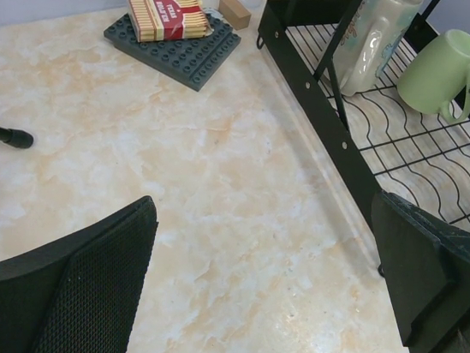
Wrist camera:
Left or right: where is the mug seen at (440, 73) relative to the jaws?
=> Right
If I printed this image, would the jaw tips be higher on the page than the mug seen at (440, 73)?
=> No
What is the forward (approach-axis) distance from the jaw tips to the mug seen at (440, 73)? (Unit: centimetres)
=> 33 cm
